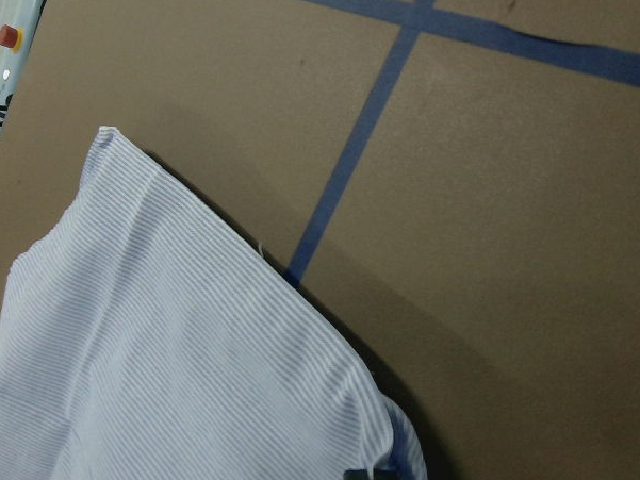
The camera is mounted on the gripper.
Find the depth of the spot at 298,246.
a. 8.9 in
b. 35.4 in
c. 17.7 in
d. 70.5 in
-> a.
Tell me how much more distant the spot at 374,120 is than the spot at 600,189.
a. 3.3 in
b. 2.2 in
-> b.
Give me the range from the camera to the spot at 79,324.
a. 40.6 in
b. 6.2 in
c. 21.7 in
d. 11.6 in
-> d.
